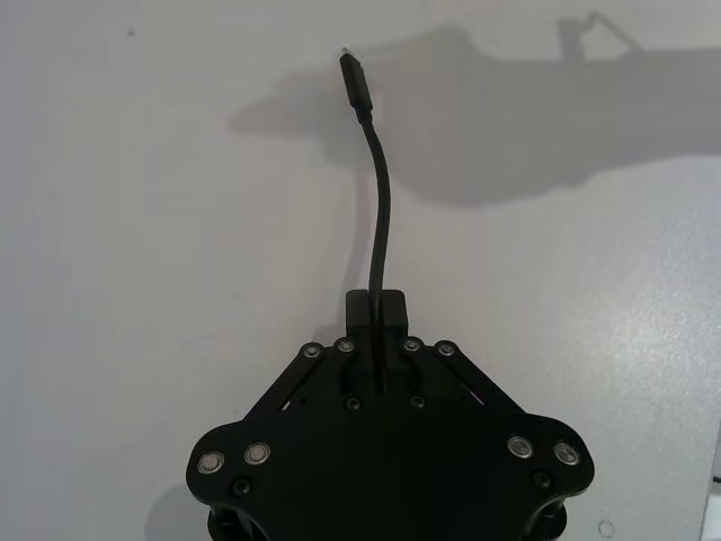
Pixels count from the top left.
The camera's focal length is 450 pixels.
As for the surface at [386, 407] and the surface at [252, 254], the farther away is the surface at [252, 254].
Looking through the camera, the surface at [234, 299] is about 19.7 centimetres away.
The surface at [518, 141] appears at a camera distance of 20.3 centimetres.
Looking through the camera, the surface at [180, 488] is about 17.5 centimetres away.
